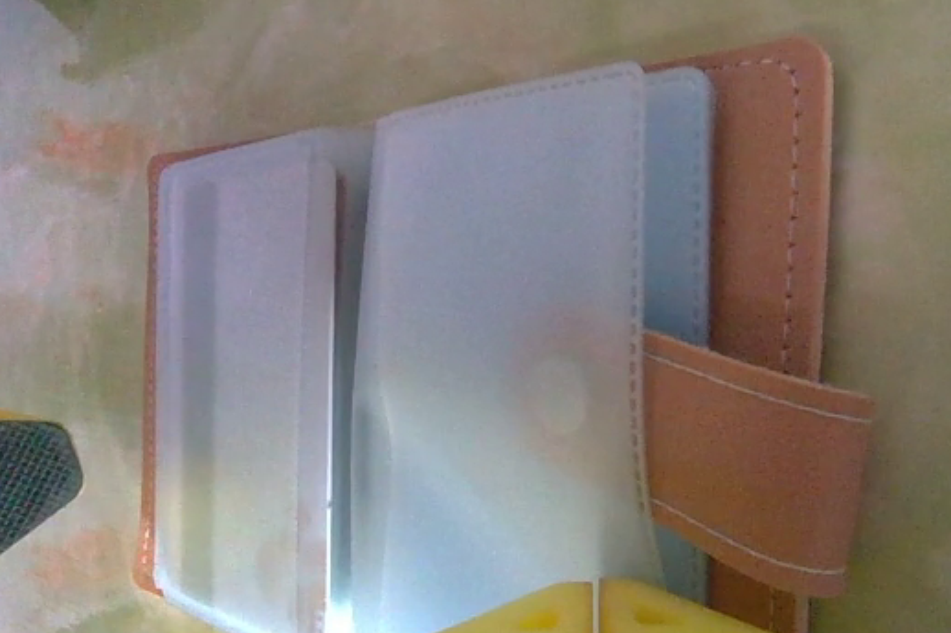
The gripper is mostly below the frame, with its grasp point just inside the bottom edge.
How much should the hand move in the plane perpendicular to the gripper's axis to point right at the brown strap at pixel (753,463)?
1.6 cm to the right / 2.9 cm up.
how far away is the brown strap at pixel (753,463) from the camera in this shot
Around 7.5 cm.
